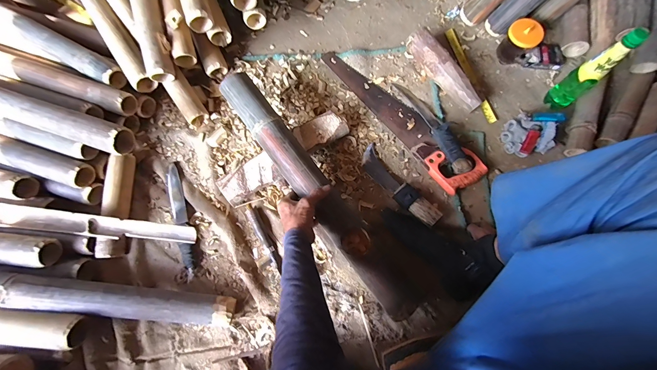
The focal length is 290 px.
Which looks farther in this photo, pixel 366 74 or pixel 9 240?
pixel 366 74

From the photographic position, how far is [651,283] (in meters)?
0.250

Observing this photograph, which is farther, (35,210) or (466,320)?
(35,210)

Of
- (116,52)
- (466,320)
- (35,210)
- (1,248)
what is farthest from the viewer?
(116,52)

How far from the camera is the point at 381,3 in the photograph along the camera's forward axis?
2.729 ft

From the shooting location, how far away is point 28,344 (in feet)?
1.685

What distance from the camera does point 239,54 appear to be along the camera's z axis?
79.7 cm

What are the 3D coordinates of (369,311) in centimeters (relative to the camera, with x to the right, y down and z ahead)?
(8.7, 26.9, 61.4)

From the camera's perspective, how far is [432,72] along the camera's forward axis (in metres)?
0.731

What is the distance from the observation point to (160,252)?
653mm

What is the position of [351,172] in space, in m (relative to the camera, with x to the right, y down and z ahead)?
(0.056, -0.031, 0.700)

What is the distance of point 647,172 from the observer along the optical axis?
0.261 metres

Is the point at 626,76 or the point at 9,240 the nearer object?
the point at 9,240

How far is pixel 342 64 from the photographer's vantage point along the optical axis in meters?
0.785

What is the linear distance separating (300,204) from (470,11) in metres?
0.691

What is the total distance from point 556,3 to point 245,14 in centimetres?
76.2

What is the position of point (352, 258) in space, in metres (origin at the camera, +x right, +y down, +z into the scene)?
(0.049, 0.150, 0.589)

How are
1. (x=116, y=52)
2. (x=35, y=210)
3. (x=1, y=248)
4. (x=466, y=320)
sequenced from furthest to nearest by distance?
(x=116, y=52) > (x=35, y=210) > (x=1, y=248) > (x=466, y=320)

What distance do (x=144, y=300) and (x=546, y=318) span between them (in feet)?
2.115

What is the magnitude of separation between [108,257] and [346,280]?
50.7cm

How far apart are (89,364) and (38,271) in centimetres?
20.9

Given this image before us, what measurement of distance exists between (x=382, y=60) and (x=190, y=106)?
0.510 m

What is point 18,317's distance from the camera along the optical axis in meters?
0.530
